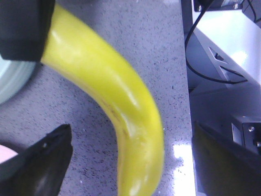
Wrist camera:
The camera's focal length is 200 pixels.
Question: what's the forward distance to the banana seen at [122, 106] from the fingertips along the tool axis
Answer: About 3.2 cm along the axis.

